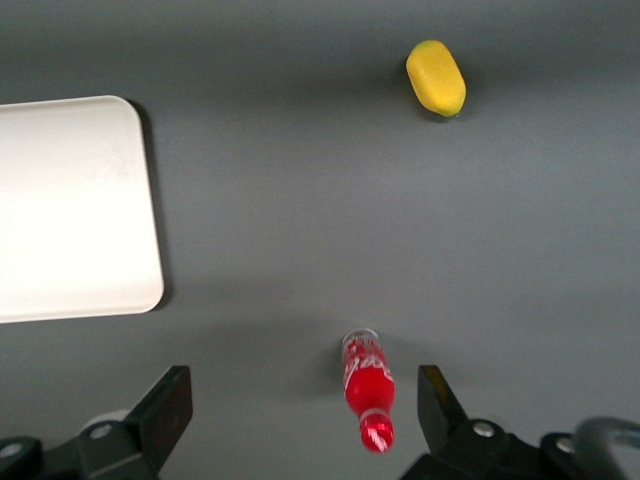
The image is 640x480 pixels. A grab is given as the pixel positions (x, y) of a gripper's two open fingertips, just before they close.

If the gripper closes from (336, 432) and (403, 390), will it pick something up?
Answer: Yes

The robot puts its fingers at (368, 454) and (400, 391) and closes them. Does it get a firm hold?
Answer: Yes

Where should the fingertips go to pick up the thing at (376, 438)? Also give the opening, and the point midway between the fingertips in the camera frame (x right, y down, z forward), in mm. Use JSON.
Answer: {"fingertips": [[345, 415], [399, 406]], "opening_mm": 48, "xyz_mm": [42, 151, 338]}

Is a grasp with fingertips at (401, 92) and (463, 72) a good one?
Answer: Yes

